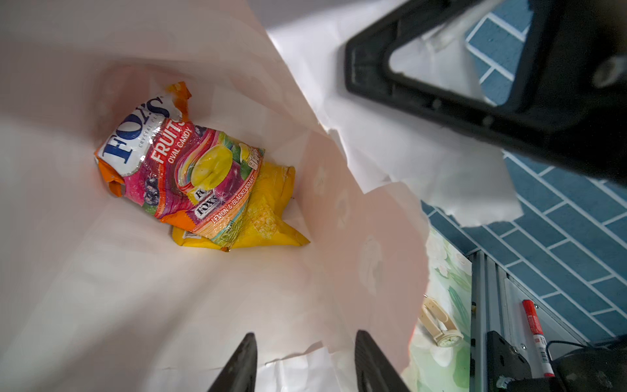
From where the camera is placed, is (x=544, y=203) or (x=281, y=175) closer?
(x=281, y=175)

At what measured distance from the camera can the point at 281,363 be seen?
0.564ft

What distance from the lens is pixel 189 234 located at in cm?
22.3

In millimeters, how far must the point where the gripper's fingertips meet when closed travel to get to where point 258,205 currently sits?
170

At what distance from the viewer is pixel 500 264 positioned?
0.512 metres

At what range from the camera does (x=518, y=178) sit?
429 mm

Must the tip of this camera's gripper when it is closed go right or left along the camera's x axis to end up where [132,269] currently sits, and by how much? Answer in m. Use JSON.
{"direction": "left", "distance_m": 0.145}

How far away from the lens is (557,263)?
45.0 cm

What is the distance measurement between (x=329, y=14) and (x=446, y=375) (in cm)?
38.2

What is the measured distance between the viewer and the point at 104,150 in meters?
0.186

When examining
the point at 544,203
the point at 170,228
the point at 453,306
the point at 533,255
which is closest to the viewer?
the point at 170,228

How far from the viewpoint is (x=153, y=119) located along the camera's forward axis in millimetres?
197

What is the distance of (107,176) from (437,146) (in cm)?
24.6

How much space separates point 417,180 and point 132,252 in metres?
0.228

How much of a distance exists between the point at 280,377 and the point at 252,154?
0.192 meters

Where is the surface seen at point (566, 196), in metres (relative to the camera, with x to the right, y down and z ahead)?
(0.478, -0.032, 0.401)

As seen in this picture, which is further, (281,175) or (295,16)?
(281,175)

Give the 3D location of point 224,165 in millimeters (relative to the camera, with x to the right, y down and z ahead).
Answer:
(-80, -45, 218)

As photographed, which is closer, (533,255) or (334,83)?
(334,83)

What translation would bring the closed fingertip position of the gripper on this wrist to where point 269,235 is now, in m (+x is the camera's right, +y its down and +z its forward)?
(-0.038, -0.029, 0.148)

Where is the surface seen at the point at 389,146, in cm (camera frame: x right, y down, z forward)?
(2.8, -2.1, 7.2)

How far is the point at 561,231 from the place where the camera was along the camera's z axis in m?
0.427

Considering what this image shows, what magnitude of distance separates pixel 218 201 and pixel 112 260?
0.095m

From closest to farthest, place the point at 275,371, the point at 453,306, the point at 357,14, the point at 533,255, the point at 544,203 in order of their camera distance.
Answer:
the point at 357,14
the point at 275,371
the point at 453,306
the point at 544,203
the point at 533,255

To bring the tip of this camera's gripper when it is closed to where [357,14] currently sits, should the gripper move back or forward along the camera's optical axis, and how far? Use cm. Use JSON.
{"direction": "back", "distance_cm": 3.1}

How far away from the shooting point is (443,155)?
69 millimetres

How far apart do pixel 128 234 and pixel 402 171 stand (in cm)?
23.5
